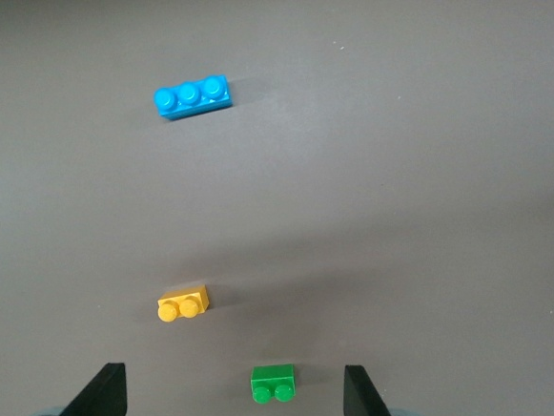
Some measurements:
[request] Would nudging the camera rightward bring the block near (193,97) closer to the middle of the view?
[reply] no
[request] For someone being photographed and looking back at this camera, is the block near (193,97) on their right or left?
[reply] right
